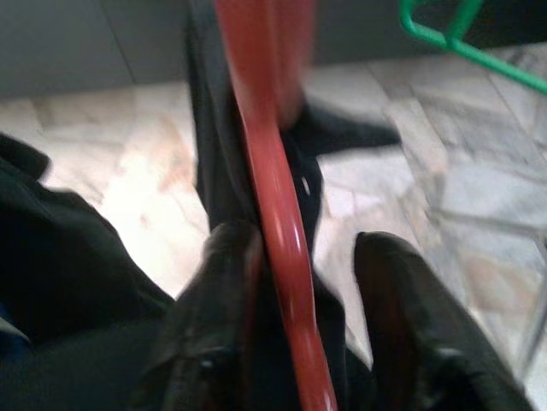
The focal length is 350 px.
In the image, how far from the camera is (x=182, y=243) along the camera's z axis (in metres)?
0.902

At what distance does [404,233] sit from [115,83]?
823 millimetres

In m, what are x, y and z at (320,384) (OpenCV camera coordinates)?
(0.012, 0.051, 0.097)

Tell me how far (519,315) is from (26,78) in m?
1.292

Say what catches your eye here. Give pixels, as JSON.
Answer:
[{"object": "red hanger", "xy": [273, 187]}]

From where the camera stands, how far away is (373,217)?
3.109 feet

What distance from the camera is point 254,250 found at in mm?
91

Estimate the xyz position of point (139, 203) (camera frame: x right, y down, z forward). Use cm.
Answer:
(-37.6, -0.1, 95.6)

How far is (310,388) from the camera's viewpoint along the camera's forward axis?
9.7cm

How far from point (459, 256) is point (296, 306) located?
936mm

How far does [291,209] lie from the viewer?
0.097 m

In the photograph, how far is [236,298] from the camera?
0.218 ft

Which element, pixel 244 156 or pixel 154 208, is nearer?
pixel 244 156

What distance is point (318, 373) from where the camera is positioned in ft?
0.323

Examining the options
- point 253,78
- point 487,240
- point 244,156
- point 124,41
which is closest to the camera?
point 253,78

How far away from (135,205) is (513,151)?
1127 mm

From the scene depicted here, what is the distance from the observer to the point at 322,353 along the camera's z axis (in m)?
0.101

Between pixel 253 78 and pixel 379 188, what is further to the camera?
pixel 379 188
